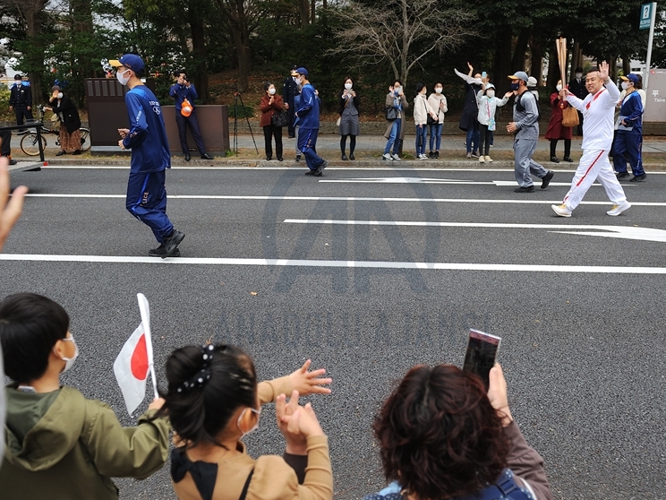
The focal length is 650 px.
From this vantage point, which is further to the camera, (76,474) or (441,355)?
(441,355)

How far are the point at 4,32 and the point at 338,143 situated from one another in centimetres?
1694

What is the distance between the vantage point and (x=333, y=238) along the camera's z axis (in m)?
8.03

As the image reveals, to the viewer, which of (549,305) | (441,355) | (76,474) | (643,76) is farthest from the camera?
(643,76)

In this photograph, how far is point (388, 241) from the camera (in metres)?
7.96

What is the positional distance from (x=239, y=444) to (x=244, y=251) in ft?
18.2

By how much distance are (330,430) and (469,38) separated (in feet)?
62.3

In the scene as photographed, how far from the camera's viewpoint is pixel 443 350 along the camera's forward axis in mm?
4837

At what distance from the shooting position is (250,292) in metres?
6.15

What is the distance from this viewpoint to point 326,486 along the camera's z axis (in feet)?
6.51

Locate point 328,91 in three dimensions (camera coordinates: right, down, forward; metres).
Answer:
(-0.17, -5.59, 23.00)

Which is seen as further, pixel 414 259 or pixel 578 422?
pixel 414 259

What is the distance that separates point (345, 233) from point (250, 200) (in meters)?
2.80

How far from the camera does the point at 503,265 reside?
6.87 metres

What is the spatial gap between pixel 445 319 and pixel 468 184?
719 cm

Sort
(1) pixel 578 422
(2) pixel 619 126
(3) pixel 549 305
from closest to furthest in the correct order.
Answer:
(1) pixel 578 422, (3) pixel 549 305, (2) pixel 619 126

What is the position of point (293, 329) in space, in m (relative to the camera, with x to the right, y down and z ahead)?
(-0.32, 0.64, 5.27)

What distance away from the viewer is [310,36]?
24.1m

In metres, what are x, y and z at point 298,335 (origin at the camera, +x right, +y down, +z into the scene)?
(-0.27, 0.67, 5.14)

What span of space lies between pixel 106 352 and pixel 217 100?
71.3 ft

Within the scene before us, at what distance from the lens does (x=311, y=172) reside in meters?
13.4

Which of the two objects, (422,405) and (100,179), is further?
(100,179)

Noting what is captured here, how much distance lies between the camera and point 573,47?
2333cm
